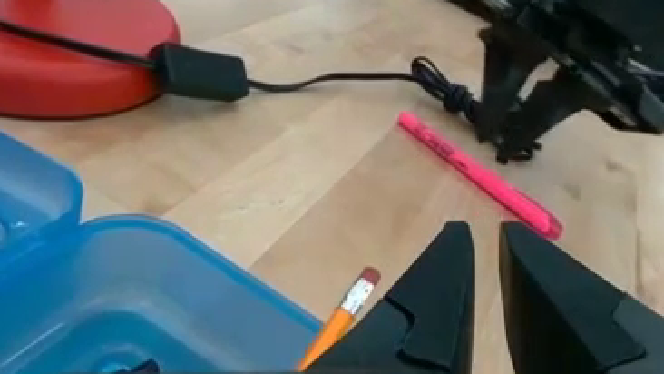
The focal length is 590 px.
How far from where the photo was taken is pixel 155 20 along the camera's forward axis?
36.4 centimetres

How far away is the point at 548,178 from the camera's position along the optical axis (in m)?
0.430

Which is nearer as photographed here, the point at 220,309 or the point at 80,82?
the point at 220,309

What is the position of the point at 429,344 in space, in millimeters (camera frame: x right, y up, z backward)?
(10, -17, -63)

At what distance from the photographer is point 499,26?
35.0 cm

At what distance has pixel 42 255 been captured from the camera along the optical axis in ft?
0.726

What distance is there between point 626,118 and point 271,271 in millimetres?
259

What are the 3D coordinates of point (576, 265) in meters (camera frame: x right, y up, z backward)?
(0.035, -0.011, -0.081)

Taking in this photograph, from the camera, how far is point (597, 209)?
1.371ft

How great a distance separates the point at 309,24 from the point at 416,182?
203 mm

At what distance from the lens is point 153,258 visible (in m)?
0.237

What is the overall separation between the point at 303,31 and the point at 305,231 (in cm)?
23.9

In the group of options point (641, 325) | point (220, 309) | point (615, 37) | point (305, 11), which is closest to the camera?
point (641, 325)

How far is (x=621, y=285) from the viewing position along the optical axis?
0.352 meters

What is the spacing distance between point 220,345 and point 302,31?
1.039 ft

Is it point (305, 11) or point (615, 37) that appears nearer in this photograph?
point (615, 37)

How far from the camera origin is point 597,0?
12.35 inches

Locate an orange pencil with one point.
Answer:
(340, 318)
